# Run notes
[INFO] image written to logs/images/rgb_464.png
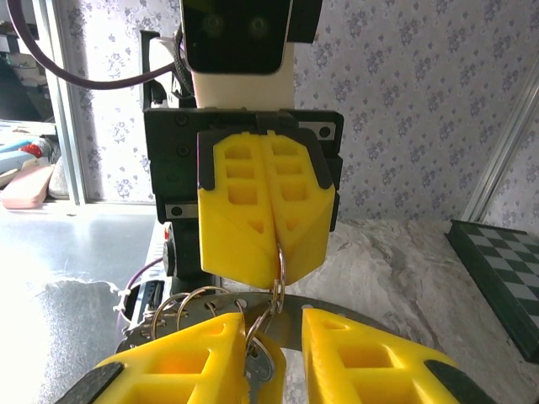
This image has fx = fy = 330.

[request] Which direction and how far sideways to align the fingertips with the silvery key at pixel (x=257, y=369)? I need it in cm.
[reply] left 0.5 cm
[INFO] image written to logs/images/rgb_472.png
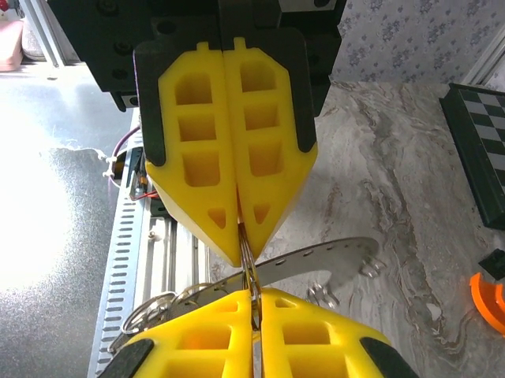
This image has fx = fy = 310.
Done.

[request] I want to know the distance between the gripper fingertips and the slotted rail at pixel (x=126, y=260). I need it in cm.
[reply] approx. 35.8 cm
